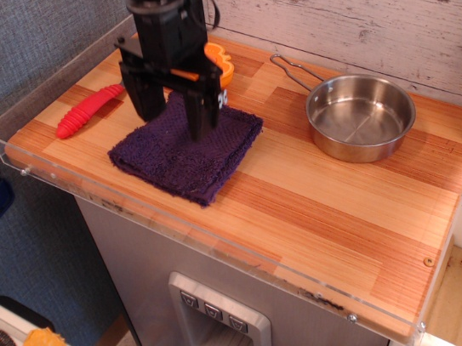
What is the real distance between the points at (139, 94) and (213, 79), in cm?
7.8
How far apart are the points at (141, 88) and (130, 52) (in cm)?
3.2
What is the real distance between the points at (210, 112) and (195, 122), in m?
0.02
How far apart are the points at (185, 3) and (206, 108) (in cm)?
7.7
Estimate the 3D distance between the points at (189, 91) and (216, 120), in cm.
4.6
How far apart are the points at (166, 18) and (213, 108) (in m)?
0.08
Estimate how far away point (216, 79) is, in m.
0.37
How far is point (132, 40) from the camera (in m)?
0.41
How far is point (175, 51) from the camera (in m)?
0.38
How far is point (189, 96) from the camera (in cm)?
37.8
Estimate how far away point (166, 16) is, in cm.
35.6
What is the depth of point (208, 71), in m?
0.37
